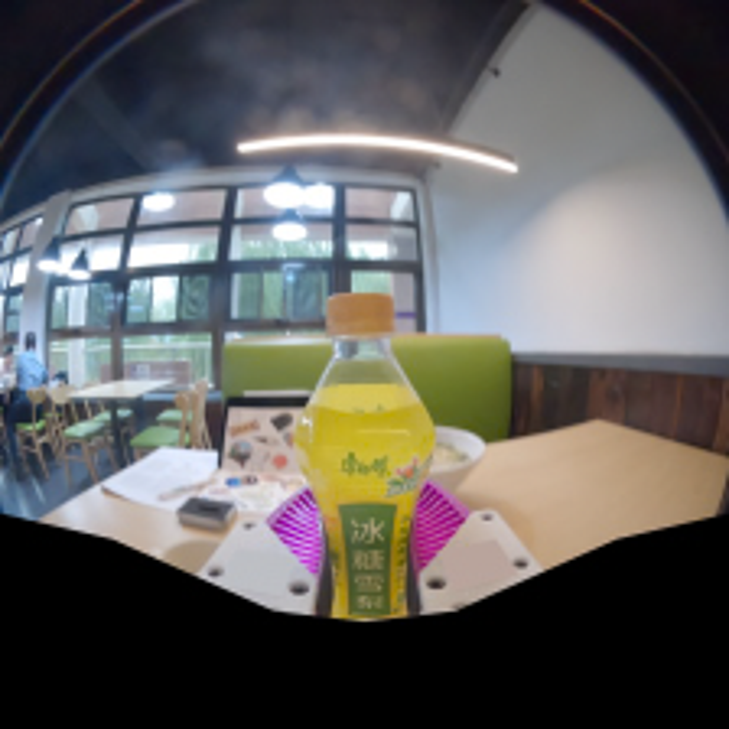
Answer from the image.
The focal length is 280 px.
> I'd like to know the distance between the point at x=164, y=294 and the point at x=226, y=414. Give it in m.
2.805m
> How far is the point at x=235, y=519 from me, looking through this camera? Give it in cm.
32.9cm
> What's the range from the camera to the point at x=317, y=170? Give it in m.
2.769m
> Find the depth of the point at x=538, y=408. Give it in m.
1.044m
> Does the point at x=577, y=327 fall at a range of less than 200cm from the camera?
Yes
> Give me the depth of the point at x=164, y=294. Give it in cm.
246.3cm
